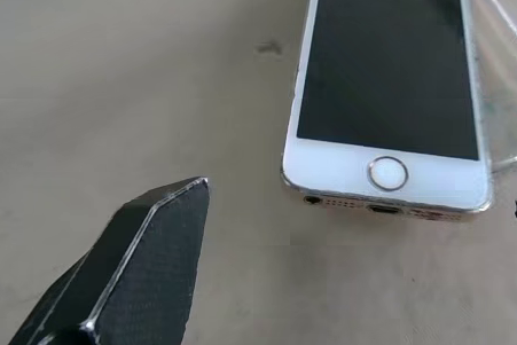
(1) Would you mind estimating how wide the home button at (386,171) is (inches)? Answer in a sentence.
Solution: From the image, the width of the home button at (386,171) is estimated at 0.4 in.
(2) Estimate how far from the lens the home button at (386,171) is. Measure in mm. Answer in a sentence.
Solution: Seen from the camera, the home button at (386,171) lies at a depth of 116 mm.
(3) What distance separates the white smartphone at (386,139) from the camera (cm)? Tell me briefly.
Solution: The white smartphone at (386,139) sits 12.2 cm from the camera.
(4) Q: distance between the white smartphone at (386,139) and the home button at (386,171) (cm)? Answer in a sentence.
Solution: The 3D distance between the white smartphone at (386,139) and the home button at (386,171) comes to 1.0 cm.
